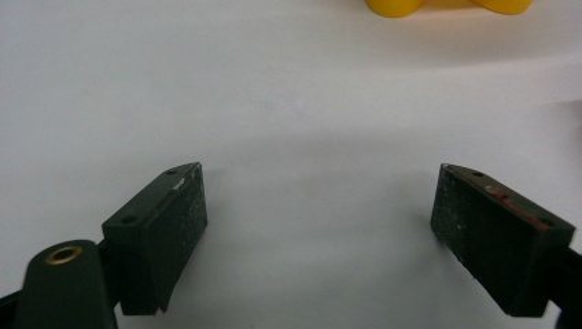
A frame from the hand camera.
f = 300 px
Query: Where along the depth axis is pixel <358, 266>, counting from the camera? (in centimetres)
Result: It's about 9.5 cm away.
Query: For this image, determine the depth of pixel <253, 263>. (in centimetres)
Result: Close to 9.5 cm.
Query: If you stretched a string from pixel <416, 41> straight to pixel <253, 263>, how long would it be? (in centimetres)
Result: Just about 12.8 cm.
Query: What is the depth value of pixel <470, 226>? (in centimetres)
Result: Close to 7.6 cm.
Query: Report the point-to-point distance between pixel <498, 65> and pixel <470, 226>. (in centimetres)
Result: Roughly 10.2 cm.
Query: What's the camera depth reading for pixel <498, 65>? (in centimetres)
Result: It's about 13.8 cm away.
Query: dist pixel <431, 169> to pixel <25, 252>? (in centimetres)
Result: About 14.3 cm.
